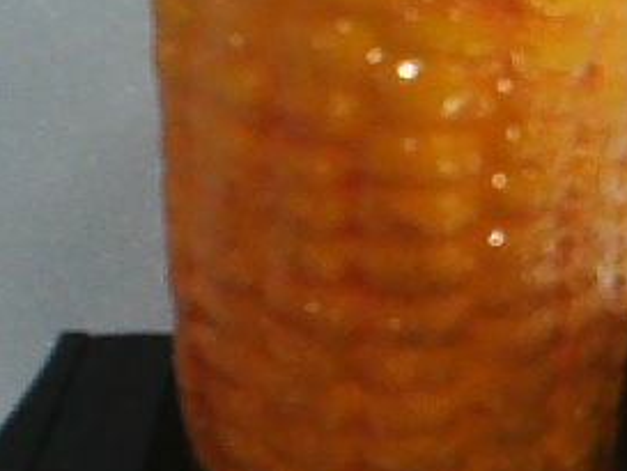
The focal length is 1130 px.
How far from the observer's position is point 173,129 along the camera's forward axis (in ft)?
0.32

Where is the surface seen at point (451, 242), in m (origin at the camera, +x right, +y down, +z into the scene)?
(0.011, 0.001, 0.089)

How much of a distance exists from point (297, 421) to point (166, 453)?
1.3cm

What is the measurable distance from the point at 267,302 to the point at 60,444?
20 millimetres

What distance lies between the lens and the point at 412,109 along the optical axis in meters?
0.09

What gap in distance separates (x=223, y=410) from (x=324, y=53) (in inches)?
1.26

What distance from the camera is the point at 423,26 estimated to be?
0.09 meters

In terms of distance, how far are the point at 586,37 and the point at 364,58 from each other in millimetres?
19

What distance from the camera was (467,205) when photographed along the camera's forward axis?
3.48 inches

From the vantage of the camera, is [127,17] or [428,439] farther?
[127,17]

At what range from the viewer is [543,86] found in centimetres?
8.8

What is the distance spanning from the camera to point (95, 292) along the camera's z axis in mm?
143

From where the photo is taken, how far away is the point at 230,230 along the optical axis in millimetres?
93

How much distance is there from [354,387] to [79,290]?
6.0 cm

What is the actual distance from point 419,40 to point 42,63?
67 millimetres

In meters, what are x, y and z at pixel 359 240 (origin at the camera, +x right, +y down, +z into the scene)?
(0.004, 0.000, 0.089)

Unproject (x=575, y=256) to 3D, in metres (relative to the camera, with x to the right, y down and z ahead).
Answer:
(0.022, 0.002, 0.094)

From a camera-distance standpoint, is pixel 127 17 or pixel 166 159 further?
pixel 127 17

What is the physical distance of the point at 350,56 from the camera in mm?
85

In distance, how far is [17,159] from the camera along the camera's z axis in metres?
0.14

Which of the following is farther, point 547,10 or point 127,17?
point 127,17
